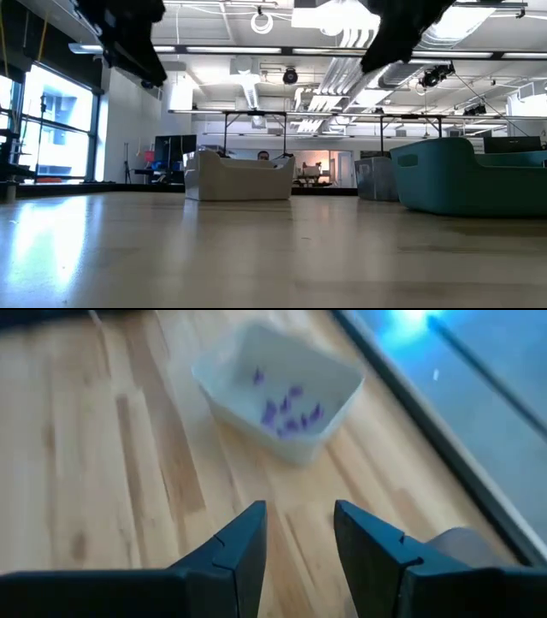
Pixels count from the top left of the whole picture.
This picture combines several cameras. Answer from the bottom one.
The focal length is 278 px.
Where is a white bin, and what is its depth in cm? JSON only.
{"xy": [278, 391], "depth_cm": 43.2}
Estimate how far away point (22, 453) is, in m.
0.381
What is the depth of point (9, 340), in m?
0.486
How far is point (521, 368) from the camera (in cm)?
173.6
